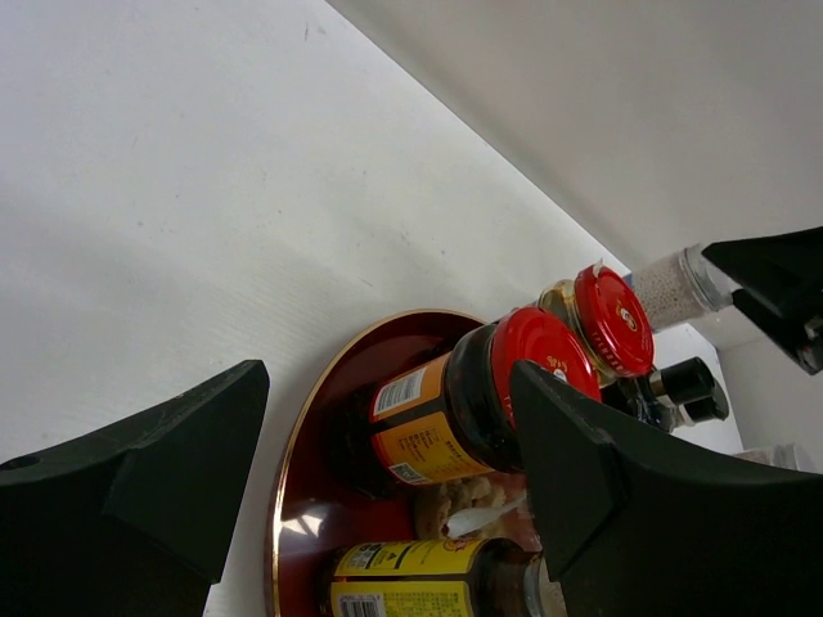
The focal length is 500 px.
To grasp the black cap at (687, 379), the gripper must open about 30 millimetres.
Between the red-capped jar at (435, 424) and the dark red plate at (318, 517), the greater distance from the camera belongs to the dark red plate.
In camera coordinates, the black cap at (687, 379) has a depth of 302 millimetres.
